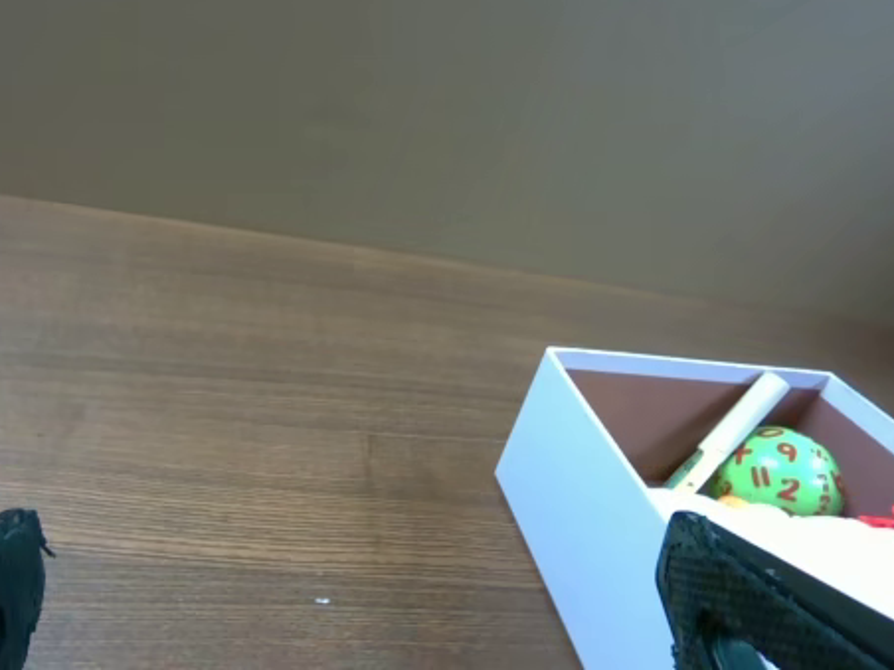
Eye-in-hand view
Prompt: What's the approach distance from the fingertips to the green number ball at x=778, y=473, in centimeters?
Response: In the gripper's forward direction, the gap from the tips to the green number ball at x=778, y=473 measures 20.1 centimeters.

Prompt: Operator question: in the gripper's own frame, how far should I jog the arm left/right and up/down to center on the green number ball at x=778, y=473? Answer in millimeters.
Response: To center the green number ball at x=778, y=473 on the tool axis, the gripper moves 228 millimeters to the right and 155 millimeters down.

